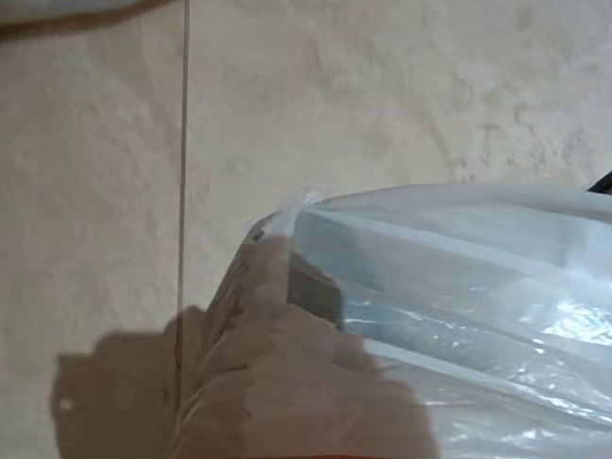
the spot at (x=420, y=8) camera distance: 45 centimeters
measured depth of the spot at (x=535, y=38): 46 centimeters
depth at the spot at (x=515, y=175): 42 centimeters
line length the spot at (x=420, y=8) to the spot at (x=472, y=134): 10 centimeters
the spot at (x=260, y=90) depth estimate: 42 centimeters
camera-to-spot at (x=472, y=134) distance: 43 centimeters
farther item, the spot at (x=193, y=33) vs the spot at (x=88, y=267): the spot at (x=193, y=33)
